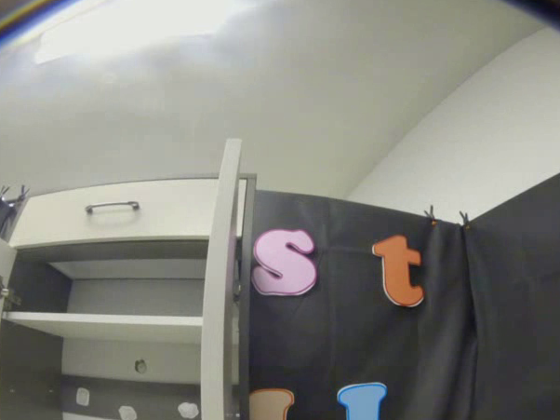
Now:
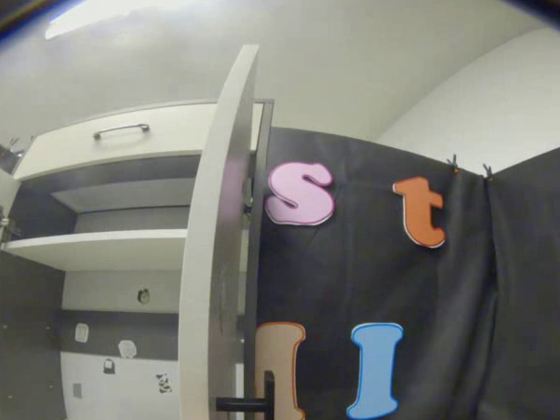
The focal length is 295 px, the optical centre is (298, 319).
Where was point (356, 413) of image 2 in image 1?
out of view
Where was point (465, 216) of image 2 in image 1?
[443, 269]
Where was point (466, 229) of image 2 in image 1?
[444, 282]
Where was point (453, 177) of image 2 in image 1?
[430, 230]
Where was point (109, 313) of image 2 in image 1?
[108, 380]
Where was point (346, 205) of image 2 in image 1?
[328, 272]
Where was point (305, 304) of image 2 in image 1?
[293, 371]
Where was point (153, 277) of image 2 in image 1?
[148, 348]
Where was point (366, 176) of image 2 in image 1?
[347, 240]
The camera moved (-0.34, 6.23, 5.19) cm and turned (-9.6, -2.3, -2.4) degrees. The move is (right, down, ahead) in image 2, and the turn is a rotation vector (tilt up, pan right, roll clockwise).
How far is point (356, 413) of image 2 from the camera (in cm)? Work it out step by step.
Match in image 1: out of view, so can't triangulate
Estimated depth: about 74.8 cm
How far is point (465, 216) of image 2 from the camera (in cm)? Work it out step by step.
Match in image 1: (443, 269)
Lens distortion: too large to triangulate
Estimated depth: about 78.0 cm
